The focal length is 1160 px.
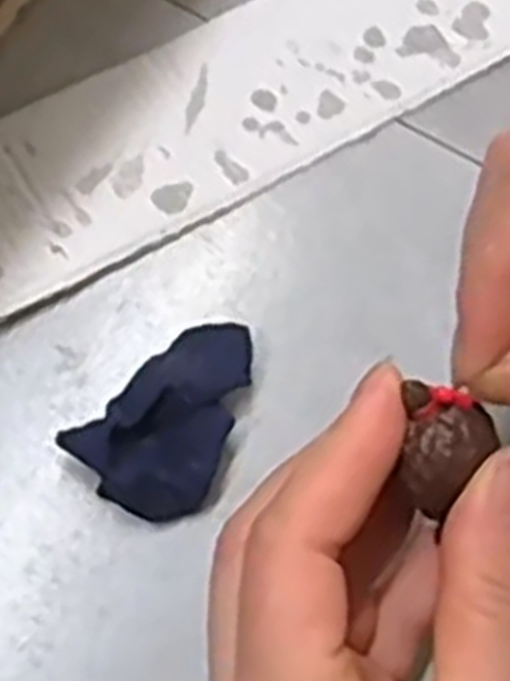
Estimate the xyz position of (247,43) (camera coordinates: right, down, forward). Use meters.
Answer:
(-0.002, -0.087, 0.343)

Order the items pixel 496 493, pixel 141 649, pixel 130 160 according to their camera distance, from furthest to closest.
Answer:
pixel 130 160 → pixel 141 649 → pixel 496 493

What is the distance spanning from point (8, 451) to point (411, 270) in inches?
4.69

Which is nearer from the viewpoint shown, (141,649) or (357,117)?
(141,649)

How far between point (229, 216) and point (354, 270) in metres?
0.038

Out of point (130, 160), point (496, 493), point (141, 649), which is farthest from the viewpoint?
point (130, 160)

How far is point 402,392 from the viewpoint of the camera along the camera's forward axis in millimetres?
239

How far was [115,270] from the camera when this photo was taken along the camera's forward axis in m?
0.315

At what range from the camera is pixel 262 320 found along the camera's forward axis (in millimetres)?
314

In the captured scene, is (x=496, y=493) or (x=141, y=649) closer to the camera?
(x=496, y=493)

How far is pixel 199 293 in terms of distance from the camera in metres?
0.315

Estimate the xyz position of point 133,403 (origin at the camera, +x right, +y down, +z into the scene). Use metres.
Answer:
(-0.030, 0.015, 0.286)

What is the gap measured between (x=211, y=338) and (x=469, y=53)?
0.401 ft

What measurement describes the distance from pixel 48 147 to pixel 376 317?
10.2 cm

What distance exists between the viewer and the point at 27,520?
28.8 centimetres

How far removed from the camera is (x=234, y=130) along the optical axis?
13.09 inches

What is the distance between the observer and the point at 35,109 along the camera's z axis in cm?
32.9

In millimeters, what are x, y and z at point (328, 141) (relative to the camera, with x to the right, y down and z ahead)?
(21, -57, 334)

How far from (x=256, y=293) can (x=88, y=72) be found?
0.273 ft

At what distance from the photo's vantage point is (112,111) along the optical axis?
1.085 feet

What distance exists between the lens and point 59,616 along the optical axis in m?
0.282
